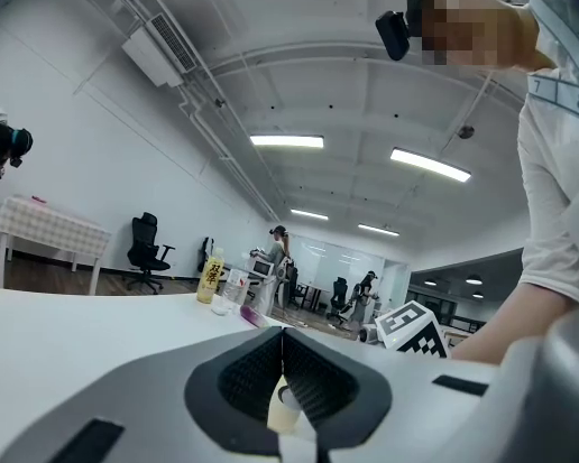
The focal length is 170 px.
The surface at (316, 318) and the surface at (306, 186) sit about 397.3 cm from each other.
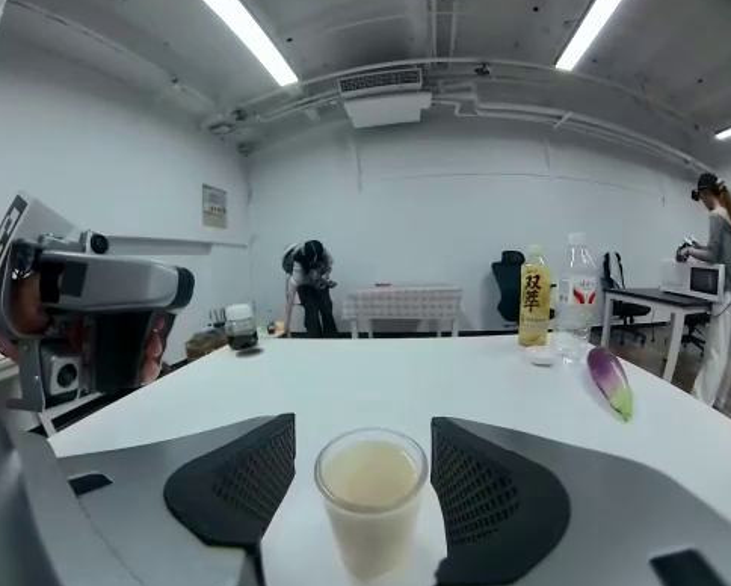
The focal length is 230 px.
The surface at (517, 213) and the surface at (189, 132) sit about 414.4 cm from each other.
